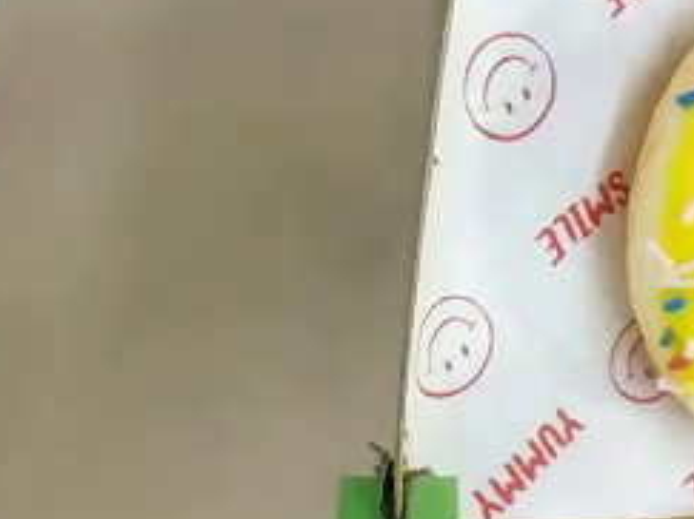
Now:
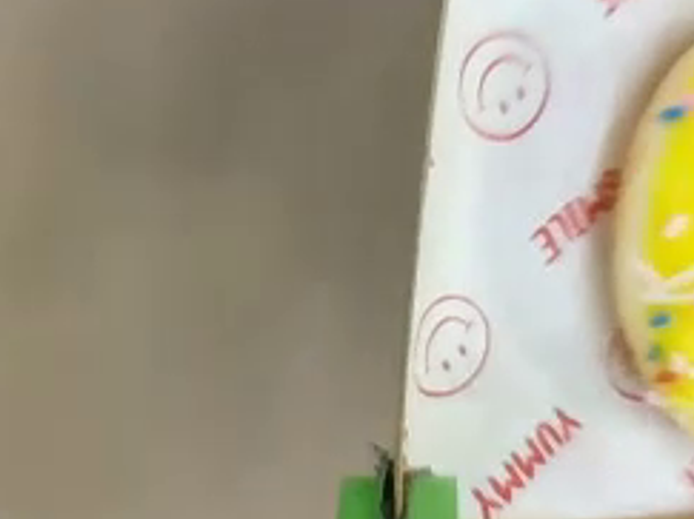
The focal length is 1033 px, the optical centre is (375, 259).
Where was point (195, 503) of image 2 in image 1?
[285, 384]
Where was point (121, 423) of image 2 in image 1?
[213, 285]
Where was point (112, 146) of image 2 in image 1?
out of view
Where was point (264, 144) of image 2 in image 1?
out of view
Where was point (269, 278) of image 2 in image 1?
[386, 138]
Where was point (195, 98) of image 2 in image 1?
out of view
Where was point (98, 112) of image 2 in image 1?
out of view
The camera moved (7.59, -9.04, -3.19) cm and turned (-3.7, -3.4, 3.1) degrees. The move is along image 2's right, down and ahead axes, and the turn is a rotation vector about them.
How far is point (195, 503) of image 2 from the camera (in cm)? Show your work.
Match in image 1: (285, 384)
Lens distortion: too large to triangulate
Estimated depth ≈ 48.3 cm
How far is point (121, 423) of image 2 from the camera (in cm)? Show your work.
Match in image 1: (213, 285)
Lens distortion: too large to triangulate
Estimated depth ≈ 46.9 cm
